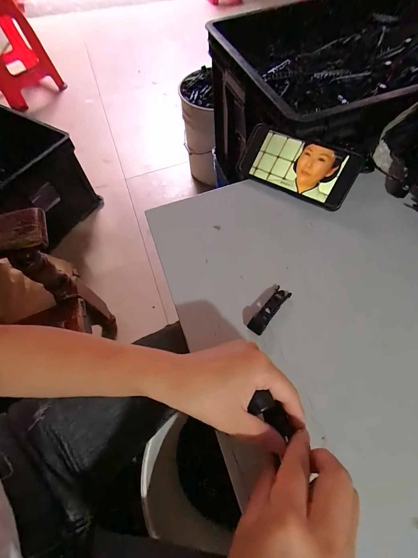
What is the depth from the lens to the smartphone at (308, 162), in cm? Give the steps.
Edge pixels: (245, 145), (352, 185)
Real size across the view ≈ 16.7 cm
Size in the image = sqrt((352 - 245)^2 + (185 - 145)^2) = 114 px
Focal length ≈ 270 px
Depth = focal length * real size / size in the image = 270 * 16.7 / 114 = 39.6 cm
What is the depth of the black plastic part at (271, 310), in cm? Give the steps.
Edge pixels: (284, 290), (252, 331)
Real size across the view ≈ 6.1 cm
Size in the image = sqrt((284 - 252)^2 + (331 - 290)^2) = 52 px
Depth = focal length * real size / size in the image = 270 * 6.1 / 52 = 31.7 cm
